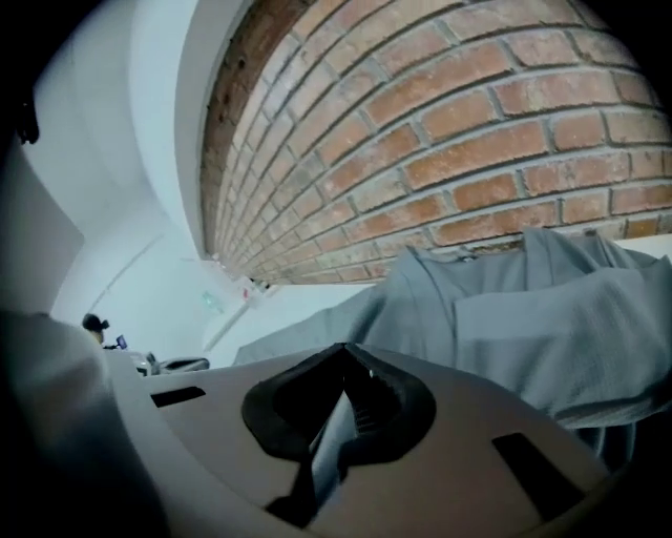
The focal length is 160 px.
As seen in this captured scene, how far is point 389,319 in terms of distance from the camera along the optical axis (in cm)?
21.5

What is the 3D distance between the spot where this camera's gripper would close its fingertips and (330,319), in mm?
220

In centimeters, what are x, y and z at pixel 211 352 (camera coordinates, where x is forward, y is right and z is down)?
(62.4, -68.9, 43.5)

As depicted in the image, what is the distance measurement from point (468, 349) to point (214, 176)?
3.087ft

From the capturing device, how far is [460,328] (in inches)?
5.75

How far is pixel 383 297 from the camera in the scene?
261mm

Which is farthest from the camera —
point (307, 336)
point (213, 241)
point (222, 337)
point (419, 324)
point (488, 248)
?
point (213, 241)

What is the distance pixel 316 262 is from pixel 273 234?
8.32 inches

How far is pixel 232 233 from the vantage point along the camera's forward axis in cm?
82.8

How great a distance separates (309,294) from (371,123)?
1.497ft

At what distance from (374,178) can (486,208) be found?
20.2 cm

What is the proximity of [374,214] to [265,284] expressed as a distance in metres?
0.966

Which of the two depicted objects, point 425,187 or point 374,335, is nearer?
point 374,335

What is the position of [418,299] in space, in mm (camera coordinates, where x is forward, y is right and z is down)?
(217, 108, 45)

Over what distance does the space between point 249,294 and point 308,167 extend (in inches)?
23.39

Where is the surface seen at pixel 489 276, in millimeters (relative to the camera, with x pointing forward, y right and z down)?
(170, 197, 11)

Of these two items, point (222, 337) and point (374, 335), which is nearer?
point (374, 335)

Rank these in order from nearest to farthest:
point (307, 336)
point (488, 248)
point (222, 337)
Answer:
point (488, 248) → point (307, 336) → point (222, 337)

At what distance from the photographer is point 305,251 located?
54.1 cm

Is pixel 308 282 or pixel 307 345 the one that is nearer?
pixel 307 345

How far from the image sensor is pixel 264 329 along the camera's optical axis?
18.75 inches

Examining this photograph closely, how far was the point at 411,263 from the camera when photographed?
275 mm

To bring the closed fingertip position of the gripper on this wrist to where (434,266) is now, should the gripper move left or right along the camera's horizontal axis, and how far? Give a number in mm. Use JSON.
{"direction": "right", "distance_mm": 157}

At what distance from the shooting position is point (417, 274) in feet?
0.838

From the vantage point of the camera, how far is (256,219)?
57.1cm

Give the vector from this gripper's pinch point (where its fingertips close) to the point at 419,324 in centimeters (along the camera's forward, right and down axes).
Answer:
(7.8, 10.2, 1.7)

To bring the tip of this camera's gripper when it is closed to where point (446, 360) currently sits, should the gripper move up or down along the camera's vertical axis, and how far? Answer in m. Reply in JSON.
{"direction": "down", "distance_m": 0.040}
